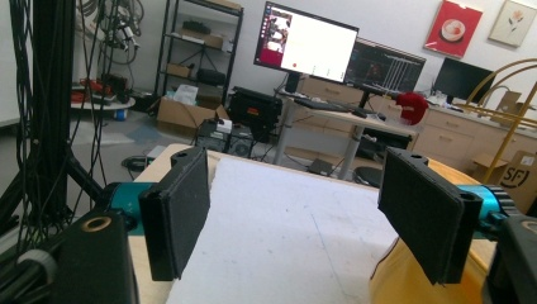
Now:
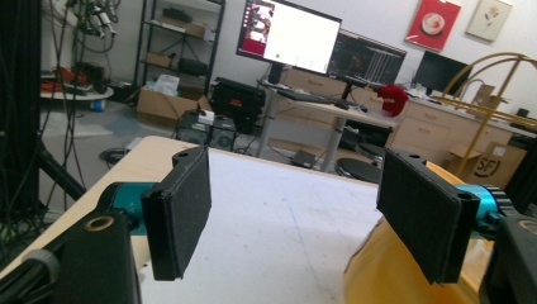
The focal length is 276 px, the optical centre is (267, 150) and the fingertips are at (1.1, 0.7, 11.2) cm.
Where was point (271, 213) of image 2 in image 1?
[294, 219]
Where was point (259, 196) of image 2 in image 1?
[280, 203]
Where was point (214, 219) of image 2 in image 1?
[238, 225]
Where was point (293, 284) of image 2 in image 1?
[318, 290]
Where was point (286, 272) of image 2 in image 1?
[311, 278]
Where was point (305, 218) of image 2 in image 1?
[328, 225]
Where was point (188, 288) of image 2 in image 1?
[216, 290]
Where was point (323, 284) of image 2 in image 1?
[348, 291]
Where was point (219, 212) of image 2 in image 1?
[243, 217]
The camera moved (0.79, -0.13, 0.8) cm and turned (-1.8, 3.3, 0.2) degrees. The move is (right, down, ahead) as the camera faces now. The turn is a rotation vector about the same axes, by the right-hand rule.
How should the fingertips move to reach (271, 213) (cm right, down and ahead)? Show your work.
In image 1: (294, 219)
Lens distortion: small
With the camera's turn undone = (294, 219) rotated by (1.8, -3.3, -0.2) degrees = (278, 210)
Shift in x = 278 - 271 = 7 px, too small to triangulate
Estimated depth ≈ 31.4 cm
Right of the camera = (x - centre x) * depth / focal length = (271 - 267) * 31.4 / 276 = 0.5 cm
Down from the camera = (y - centre y) * depth / focal length = (213 - 150) * 31.4 / 276 = 7.2 cm
From the fingertips = (right, down, depth) - fingertips = (0.5, 7.2, 31.4) - (1.1, 0.7, 11.2) = (-0.6, 6.5, 20.2) cm
Would the fingertips close on that exact spot? no
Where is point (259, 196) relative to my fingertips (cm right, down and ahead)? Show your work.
In image 1: (280, 203)
Lens distortion: small
With the camera's turn undone = (280, 203) rotated by (1.8, -3.3, -0.2) degrees = (264, 194)
Shift in x = 264 - 259 = 5 px, too small to triangulate
Estimated depth ≈ 34.3 cm
Right of the camera = (x - centre x) * depth / focal length = (259 - 267) * 34.3 / 276 = -1.0 cm
Down from the camera = (y - centre y) * depth / focal length = (196 - 150) * 34.3 / 276 = 5.7 cm
From the fingertips = (right, down, depth) - fingertips = (-1.0, 5.7, 34.3) - (1.1, 0.7, 11.2) = (-2.1, 5.0, 23.1) cm
Would the fingertips close on that exact spot? no
